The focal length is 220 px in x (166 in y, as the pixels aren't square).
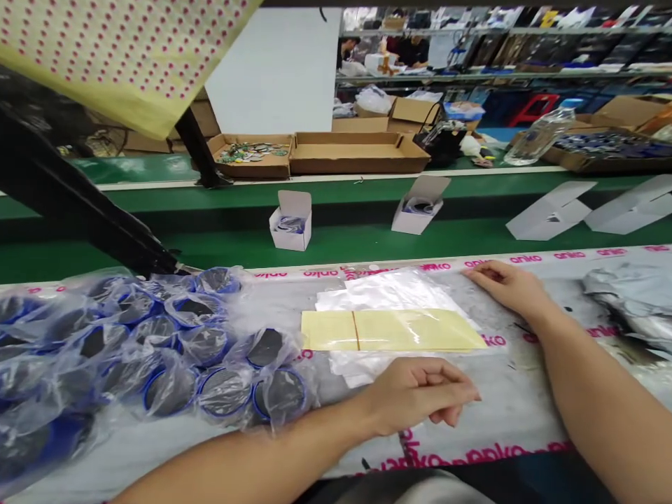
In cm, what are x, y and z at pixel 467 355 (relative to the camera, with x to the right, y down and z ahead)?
(18.6, 19.7, 34.5)

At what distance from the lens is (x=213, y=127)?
141.0 centimetres

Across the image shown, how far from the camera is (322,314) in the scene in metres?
0.348

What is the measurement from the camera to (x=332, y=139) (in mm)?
841

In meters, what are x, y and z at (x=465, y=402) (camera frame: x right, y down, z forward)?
(0.122, 0.191, 0.230)

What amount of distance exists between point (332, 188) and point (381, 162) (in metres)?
0.181

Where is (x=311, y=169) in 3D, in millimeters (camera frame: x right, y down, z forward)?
(-77, -339, 663)

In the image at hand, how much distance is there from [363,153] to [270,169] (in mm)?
296

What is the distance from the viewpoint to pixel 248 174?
2.041ft

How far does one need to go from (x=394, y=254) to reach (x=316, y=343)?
427 millimetres

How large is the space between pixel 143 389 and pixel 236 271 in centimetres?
20.7

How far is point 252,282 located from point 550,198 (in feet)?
2.058

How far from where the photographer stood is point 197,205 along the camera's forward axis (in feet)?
2.064

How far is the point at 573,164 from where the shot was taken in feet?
2.540

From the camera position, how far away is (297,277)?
15.64 inches

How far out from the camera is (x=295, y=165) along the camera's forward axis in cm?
65.3

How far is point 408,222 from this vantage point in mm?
493
